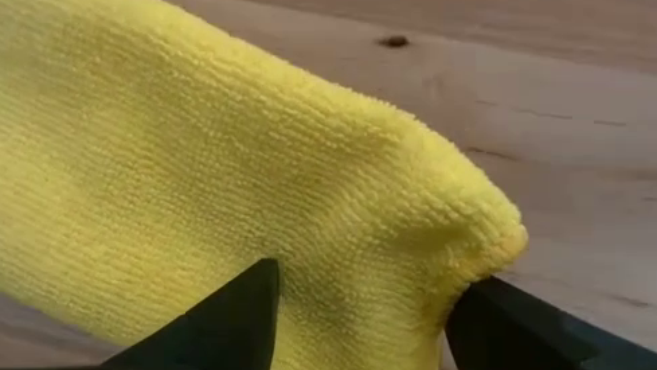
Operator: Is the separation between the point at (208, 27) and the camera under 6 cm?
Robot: no
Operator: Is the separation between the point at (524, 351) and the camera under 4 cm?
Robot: no
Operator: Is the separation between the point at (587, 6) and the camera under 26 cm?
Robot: yes
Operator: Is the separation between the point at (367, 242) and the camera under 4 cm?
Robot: no
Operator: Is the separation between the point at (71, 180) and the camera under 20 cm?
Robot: yes
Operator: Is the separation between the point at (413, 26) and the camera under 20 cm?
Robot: yes
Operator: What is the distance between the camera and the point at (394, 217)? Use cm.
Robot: 9.5
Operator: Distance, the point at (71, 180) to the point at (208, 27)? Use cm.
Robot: 5.5
